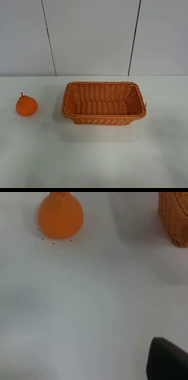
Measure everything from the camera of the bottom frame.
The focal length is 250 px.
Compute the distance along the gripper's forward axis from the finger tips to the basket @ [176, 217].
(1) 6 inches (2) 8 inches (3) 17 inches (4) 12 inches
(4) 12 inches
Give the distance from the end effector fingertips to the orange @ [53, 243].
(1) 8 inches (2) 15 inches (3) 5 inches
(2) 15 inches
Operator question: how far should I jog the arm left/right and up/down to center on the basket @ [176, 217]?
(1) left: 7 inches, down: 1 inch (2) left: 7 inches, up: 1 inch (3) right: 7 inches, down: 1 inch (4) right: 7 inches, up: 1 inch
(4) right: 7 inches, up: 1 inch
